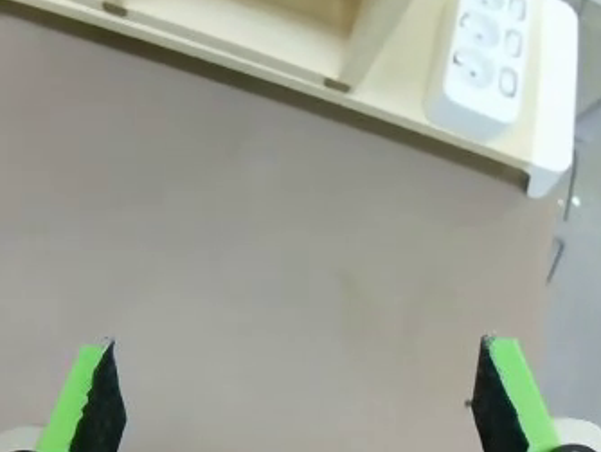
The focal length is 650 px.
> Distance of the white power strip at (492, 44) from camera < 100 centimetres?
Yes
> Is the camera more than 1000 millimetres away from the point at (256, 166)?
No
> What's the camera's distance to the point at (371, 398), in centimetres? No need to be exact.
50 centimetres
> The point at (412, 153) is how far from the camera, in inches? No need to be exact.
23 inches
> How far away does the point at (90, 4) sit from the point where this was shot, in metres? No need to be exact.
0.49 metres
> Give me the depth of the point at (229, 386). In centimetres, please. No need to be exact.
48 centimetres
